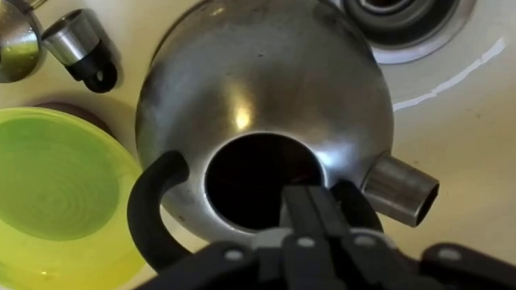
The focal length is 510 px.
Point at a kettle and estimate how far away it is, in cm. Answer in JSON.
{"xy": [264, 114], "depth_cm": 30.6}
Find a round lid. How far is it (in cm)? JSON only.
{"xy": [31, 175], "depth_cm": 41.0}
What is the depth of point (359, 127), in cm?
32.0
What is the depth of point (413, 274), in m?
0.11
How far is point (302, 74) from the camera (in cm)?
31.3
